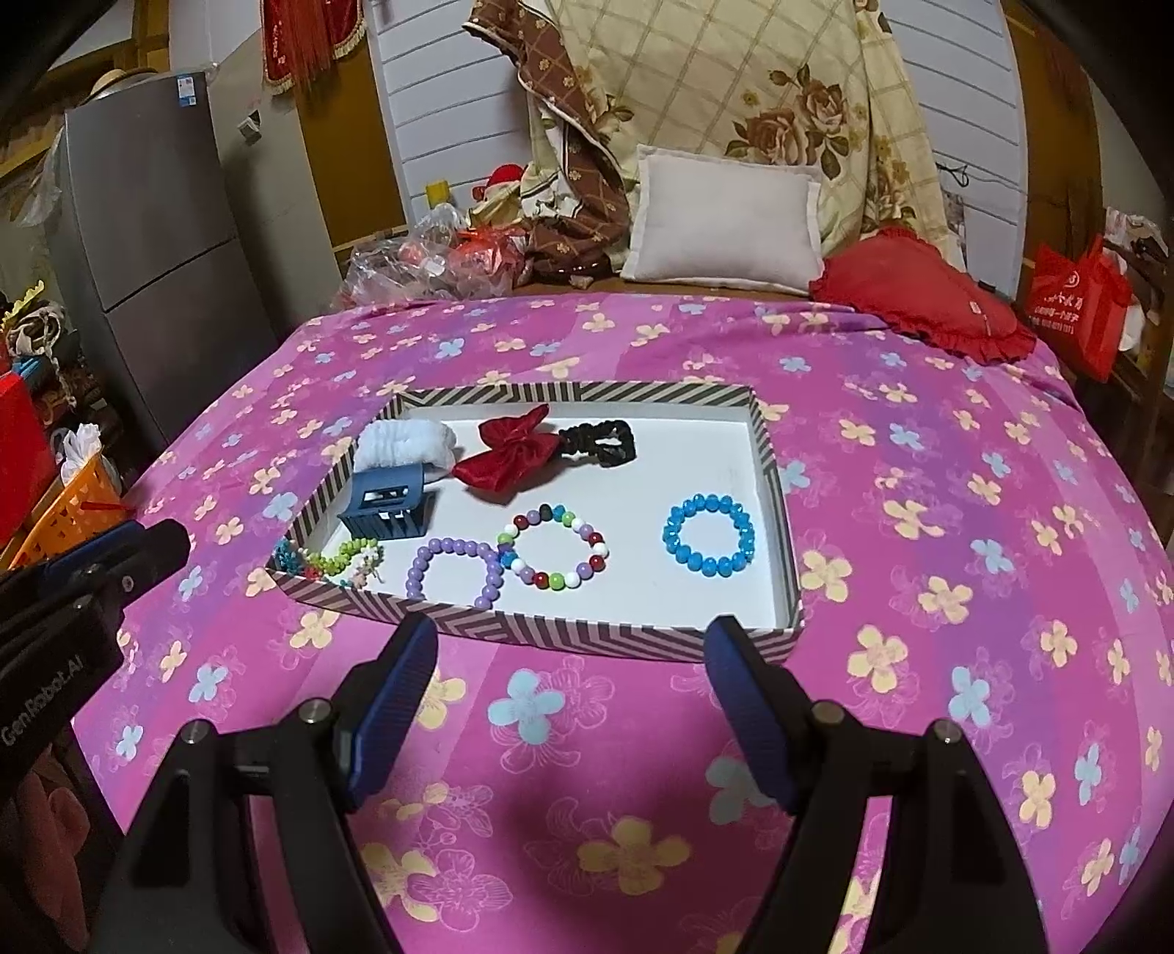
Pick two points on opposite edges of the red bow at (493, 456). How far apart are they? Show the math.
Physical size ~ 8.3 cm
Edges: (452, 471), (556, 434)
Size in the image = sqrt((556 - 452)**2 + (471 - 434)**2) = 110 px
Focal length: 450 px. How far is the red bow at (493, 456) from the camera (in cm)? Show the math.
Depth = focal length * physical size / size in the image = 450 * 8.3 / 110 = 34.0 cm
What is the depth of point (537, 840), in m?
0.161
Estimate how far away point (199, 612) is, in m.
0.285
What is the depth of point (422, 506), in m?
0.318
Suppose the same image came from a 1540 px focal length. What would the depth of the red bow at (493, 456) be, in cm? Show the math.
Depth = focal length * physical size / size in the image = 1540 * 8.3 / 110 = 116.2 cm
